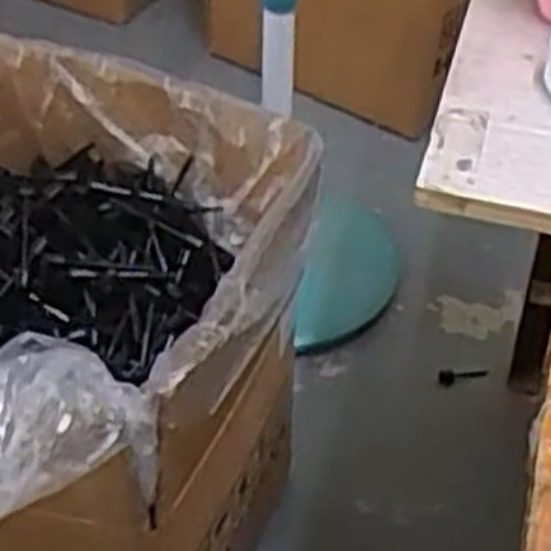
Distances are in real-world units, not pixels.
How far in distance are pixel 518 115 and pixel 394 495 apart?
30.25 inches

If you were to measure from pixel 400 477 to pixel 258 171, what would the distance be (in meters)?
0.443

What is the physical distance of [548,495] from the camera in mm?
328

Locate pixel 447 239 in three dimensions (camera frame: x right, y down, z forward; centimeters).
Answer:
(22.9, -4.8, 143.5)

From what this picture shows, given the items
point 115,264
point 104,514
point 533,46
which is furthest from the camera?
point 115,264

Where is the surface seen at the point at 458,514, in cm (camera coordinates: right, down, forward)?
(19.5, 25.5, 114.7)

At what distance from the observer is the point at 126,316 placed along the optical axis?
2.991 ft

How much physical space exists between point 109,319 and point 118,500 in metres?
0.161

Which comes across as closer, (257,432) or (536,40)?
(536,40)

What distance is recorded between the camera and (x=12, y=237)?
0.927 meters

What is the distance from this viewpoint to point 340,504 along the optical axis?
1.161m

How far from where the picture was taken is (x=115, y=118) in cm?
99.7

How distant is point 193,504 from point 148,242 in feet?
0.754

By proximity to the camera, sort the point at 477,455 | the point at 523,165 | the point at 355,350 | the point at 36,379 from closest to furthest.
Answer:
1. the point at 523,165
2. the point at 36,379
3. the point at 477,455
4. the point at 355,350

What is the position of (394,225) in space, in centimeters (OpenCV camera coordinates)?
(16.3, -6.8, 147.7)

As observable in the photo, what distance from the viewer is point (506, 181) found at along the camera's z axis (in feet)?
1.474

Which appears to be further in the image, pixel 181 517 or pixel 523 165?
pixel 181 517

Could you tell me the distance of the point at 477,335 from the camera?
1385mm

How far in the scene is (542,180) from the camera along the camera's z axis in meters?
0.447

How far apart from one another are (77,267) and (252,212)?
152mm

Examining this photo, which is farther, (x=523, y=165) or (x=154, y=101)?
(x=154, y=101)

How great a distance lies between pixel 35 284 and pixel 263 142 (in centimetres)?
22.0

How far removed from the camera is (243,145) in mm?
937
